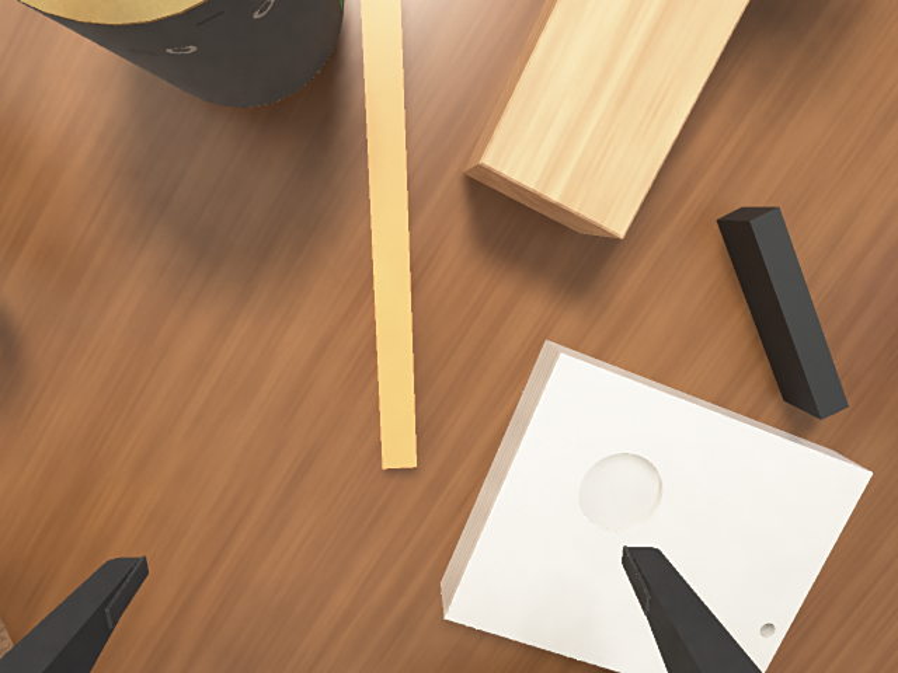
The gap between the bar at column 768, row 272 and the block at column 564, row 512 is 0.012 m.
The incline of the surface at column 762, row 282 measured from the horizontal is 90°.
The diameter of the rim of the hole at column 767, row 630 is 0.007 m.
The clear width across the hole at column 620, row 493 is 0.033 m.
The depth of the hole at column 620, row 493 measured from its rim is 0.004 m.
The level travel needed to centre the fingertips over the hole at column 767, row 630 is 0.182 m.
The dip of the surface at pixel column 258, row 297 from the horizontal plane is 0°.
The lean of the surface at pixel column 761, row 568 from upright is 90°.
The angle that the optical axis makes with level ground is 78°.
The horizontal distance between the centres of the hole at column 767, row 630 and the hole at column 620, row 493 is 0.091 m.
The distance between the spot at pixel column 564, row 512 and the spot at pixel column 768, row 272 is 0.116 m.
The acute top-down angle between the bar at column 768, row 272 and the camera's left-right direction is 64°.
